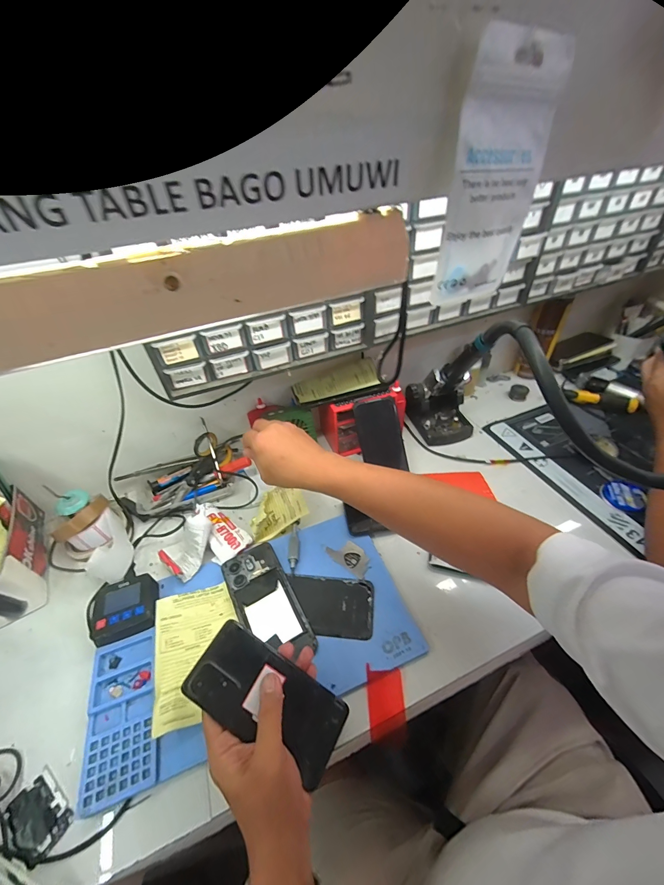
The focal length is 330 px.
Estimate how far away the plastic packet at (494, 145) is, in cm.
22.7
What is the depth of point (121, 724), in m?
0.361
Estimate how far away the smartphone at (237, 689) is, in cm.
33.3
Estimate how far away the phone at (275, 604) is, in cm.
44.9
